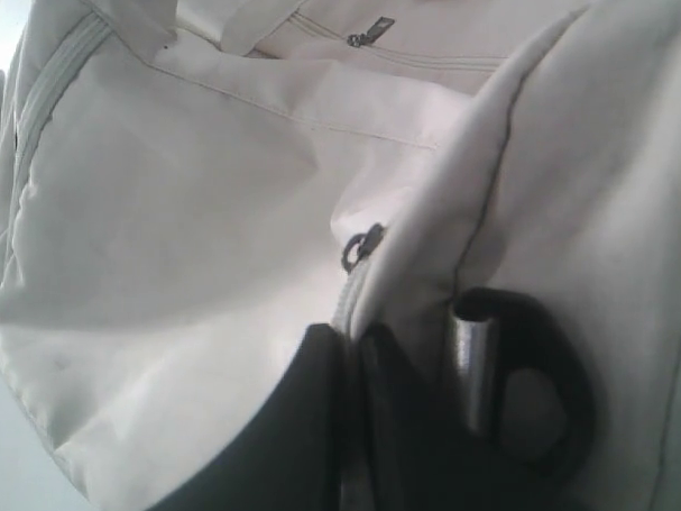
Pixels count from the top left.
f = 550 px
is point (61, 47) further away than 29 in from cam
No

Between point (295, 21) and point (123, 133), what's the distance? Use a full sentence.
Measured in 3D, the distance from point (295, 21) to point (123, 133) is 5.6 in.

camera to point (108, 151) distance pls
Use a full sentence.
The camera depth at point (108, 151) is 13.4 in.

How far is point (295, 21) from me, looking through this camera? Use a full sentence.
From the lens, point (295, 21) is about 15.1 in away.

